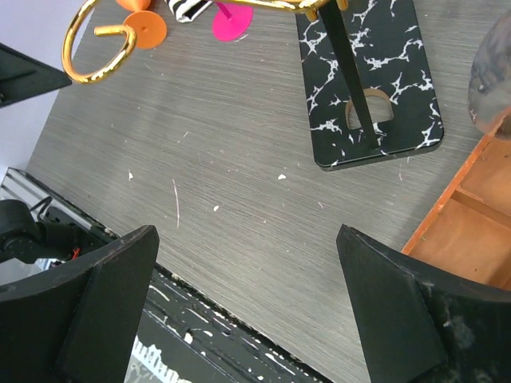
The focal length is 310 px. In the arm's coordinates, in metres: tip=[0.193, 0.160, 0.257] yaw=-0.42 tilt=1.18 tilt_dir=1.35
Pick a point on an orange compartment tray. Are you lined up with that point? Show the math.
Orange compartment tray: pixel (471, 231)
Going straight down, the gripper lands at: (342, 259)
Error right in the picture ≈ 0.130 m
Error up in the picture ≈ 0.023 m
Picture right, in the arm's axes = (cos(yaw), sin(yaw)) = (cos(-0.42), sin(-0.42)) = (0.913, -0.408)
Picture up, in the arm's axes = (-sin(yaw), cos(yaw)) = (0.408, 0.913)
Move = error right · picture right + error up · picture up = 0.130 · (0.913, -0.408) + 0.023 · (0.408, 0.913) = (0.128, -0.032) m
Goal = tip + move = (0.193, 0.160) + (0.128, -0.032) = (0.321, 0.128) m
Distance to move = √(0.128² + (-0.032)²) = 0.132 m
Lined up (within 0.02 m)? 0.132 ≥ 0.02, so no
